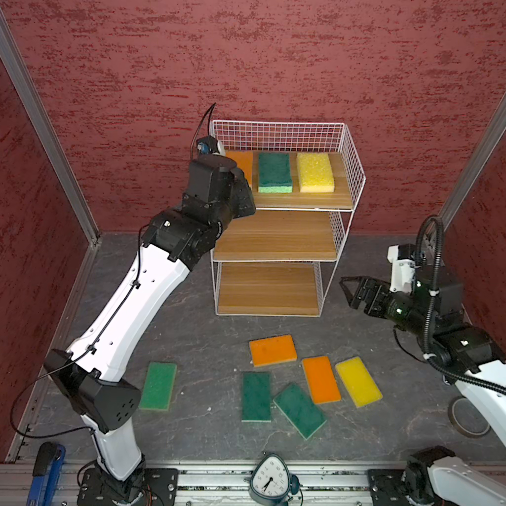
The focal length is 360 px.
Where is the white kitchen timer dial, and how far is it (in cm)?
(271, 483), 72.9 cm
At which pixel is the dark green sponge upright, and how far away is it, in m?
(256, 384), 0.890 m
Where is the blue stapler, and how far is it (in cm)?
(45, 484), 73.7 cm
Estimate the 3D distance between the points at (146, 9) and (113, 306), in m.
0.664
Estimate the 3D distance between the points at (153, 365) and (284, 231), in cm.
47.8
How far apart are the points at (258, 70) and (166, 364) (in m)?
0.759
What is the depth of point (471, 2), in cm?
74.2
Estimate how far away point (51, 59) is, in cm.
84.1
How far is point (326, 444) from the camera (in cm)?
81.8
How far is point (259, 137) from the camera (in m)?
0.913
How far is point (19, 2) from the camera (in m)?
0.753
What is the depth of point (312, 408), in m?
0.856
